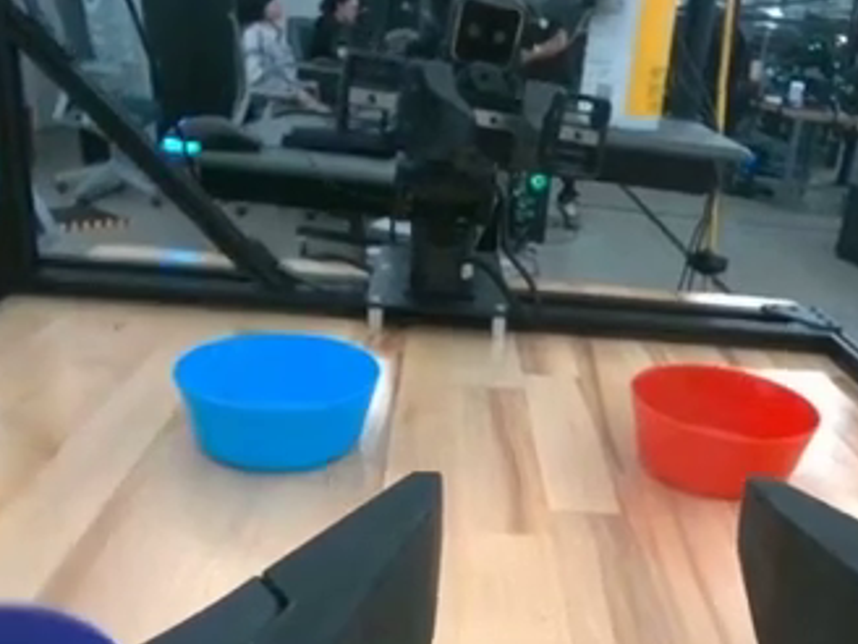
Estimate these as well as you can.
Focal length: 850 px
Question: Is the light blue bowl seen at (278,386) under 25 centimeters wide?
1) No
2) Yes
Answer: 2)

Question: Right or left: which way would the light blue bowl seen at (278,386) need to move to be horizontally centred in the frame?
1) right
2) left
Answer: 1)

